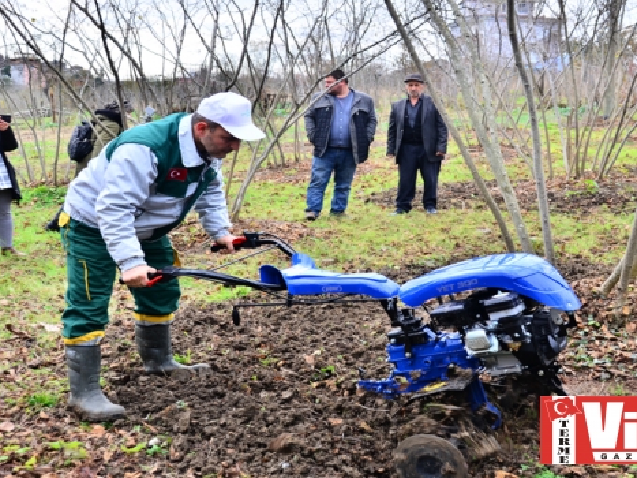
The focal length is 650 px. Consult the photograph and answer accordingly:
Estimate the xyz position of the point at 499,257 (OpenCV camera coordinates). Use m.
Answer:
(0.82, 0.08, 2.91)

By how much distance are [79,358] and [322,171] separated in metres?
5.62

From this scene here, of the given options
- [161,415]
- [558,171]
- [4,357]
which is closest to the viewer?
[161,415]

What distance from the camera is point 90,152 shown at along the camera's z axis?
333 inches

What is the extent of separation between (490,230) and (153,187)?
17.4ft

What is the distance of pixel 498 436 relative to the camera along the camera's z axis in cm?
289

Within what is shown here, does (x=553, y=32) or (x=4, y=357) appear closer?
(x=4, y=357)

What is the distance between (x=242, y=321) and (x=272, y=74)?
47.7 ft

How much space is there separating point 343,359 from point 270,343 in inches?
24.4

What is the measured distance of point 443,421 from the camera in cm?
280

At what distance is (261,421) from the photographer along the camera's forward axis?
3.34m

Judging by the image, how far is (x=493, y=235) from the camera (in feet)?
24.4

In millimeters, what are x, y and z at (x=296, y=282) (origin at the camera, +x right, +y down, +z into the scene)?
(-94, 187, 2836)

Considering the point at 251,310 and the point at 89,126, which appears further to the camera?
the point at 89,126

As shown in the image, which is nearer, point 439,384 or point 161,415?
point 439,384

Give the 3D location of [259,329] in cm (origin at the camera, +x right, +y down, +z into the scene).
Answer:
(-43, 67, 482)

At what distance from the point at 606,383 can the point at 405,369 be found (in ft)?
4.72

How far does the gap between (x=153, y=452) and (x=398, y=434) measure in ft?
3.81

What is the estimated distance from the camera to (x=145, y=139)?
308 cm

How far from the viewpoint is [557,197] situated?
955 cm

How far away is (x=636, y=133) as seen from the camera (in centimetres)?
1895

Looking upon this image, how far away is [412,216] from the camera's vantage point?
29.0ft

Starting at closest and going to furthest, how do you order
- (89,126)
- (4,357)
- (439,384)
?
1. (439,384)
2. (4,357)
3. (89,126)
